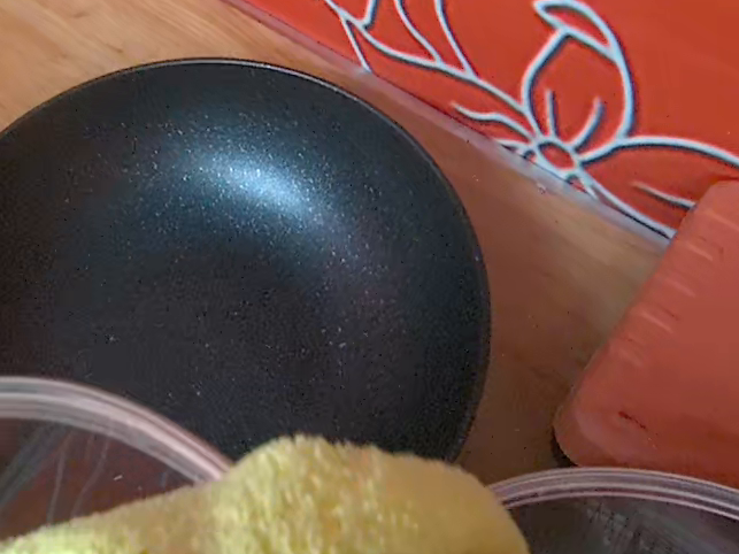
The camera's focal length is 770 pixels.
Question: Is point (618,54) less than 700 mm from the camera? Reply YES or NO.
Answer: YES

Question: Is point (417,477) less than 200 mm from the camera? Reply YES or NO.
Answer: YES

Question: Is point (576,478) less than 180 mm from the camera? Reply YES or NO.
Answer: NO

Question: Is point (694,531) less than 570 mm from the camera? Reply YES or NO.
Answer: YES

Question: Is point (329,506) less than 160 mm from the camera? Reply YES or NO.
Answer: YES

